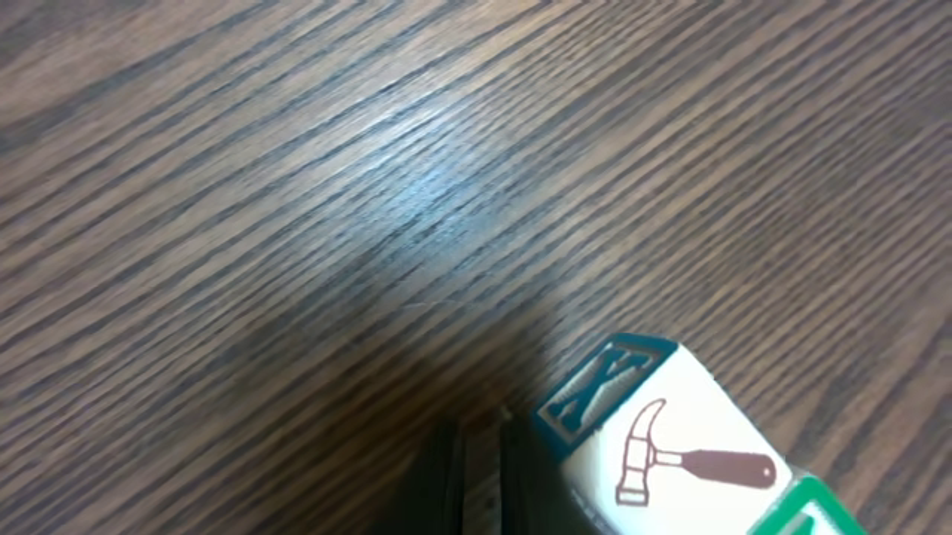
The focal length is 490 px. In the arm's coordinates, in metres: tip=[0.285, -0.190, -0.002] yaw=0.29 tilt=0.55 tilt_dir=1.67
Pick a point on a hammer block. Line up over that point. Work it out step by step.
Hammer block: at (664, 445)
Spot straight below the gripper: (468, 429)
Gap right in the picture: about 0.029 m
Gap up in the picture: about 0.004 m
Picture right, in the arm's axes = (cos(yaw), sin(yaw)) = (cos(0.29), sin(0.29)) = (0.958, 0.286)
Picture up, in the arm's axes = (-sin(yaw), cos(yaw)) = (-0.286, 0.958)
Move = gap right * picture right + gap up * picture up = 0.029 * (0.958, 0.286) + 0.004 * (-0.286, 0.958) = (0.027, 0.012) m
Target = tip + move = (0.285, -0.190) + (0.027, 0.012) = (0.312, -0.178) m
Distance to move = sqrt(0.027^2 + 0.012^2) = 0.030 m
Lined up already (within 0.02 m)? 0.030 >= 0.02, so no
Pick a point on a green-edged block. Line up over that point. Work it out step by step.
Green-edged block: at (817, 511)
Spot straight below the gripper: (468, 429)
Gap right in the picture: about 0.054 m
Gap up in the picture: about -0.007 m
Picture right, in the arm's axes = (cos(yaw), sin(yaw)) = (cos(0.29), sin(0.29)) = (0.958, 0.286)
Picture up, in the arm's axes = (-sin(yaw), cos(yaw)) = (-0.286, 0.958)
Move = gap right * picture right + gap up * picture up = 0.054 * (0.958, 0.286) + (-0.007) * (-0.286, 0.958) = (0.054, 0.009) m
Target = tip + move = (0.285, -0.190) + (0.054, 0.009) = (0.339, -0.181) m
Distance to move = sqrt(0.054^2 + 0.009^2) = 0.055 m
Lined up already (within 0.02 m)? 0.055 >= 0.02, so no
